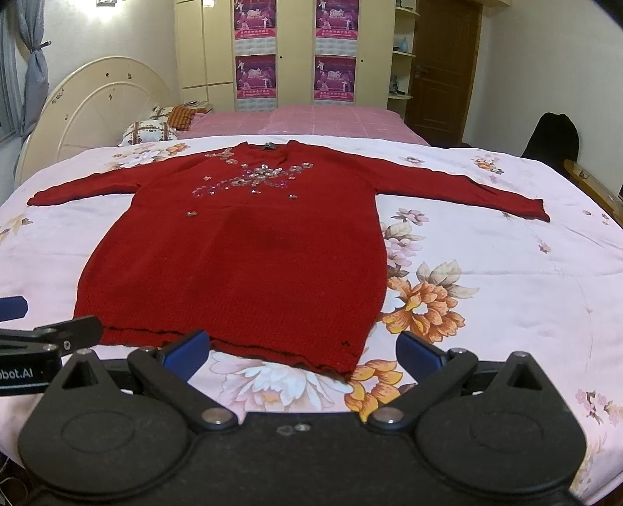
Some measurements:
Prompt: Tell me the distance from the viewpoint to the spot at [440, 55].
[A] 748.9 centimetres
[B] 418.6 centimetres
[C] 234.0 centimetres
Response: [C] 234.0 centimetres

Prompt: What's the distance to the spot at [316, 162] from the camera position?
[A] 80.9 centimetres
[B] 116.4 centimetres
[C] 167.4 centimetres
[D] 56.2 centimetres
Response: [D] 56.2 centimetres

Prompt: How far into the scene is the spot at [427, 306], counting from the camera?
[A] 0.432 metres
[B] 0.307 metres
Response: [B] 0.307 metres

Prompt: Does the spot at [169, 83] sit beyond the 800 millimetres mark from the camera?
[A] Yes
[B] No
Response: [A] Yes

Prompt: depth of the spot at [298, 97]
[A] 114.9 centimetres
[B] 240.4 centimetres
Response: [B] 240.4 centimetres

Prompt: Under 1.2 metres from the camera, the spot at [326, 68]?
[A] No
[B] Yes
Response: [A] No

